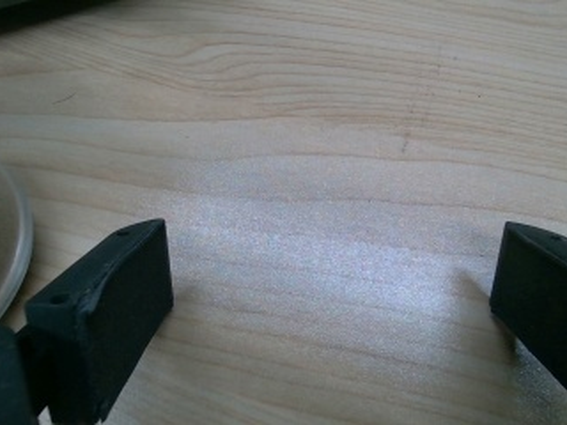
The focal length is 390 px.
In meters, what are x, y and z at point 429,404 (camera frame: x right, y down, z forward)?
(0.045, 0.059, 0.116)

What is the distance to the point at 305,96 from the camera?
171 millimetres

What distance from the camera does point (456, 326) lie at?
0.407ft

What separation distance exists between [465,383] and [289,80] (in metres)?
0.138

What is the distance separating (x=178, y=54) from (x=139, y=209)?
0.084m

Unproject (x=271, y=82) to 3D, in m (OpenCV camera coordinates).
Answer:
(-0.005, -0.060, 0.177)

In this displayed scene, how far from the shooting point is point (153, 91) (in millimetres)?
182

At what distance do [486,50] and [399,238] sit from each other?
10.4 cm

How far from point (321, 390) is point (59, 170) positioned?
13.9cm

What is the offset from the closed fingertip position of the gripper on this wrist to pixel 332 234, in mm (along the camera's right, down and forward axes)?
(5, 2, 31)

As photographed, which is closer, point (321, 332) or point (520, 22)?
point (321, 332)

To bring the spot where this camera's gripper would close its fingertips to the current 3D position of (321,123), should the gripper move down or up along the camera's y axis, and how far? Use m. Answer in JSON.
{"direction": "up", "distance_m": 0.045}

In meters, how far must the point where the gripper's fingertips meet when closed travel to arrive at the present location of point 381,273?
0.035

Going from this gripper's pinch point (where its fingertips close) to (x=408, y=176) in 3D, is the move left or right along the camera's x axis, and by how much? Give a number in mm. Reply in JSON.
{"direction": "right", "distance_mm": 36}

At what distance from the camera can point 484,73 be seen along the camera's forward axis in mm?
167

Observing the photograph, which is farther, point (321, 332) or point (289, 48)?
point (289, 48)

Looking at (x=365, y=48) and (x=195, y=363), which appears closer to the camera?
(x=195, y=363)

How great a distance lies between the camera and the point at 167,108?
6.95 inches

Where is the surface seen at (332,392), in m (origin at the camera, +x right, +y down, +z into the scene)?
(0.015, 0.057, 0.121)

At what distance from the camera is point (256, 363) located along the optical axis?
127mm

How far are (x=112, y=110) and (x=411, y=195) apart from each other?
13.8 cm

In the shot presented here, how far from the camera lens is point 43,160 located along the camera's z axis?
171 millimetres

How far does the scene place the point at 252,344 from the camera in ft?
0.425

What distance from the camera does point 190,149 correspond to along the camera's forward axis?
0.543 ft

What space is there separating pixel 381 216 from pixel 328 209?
20 mm
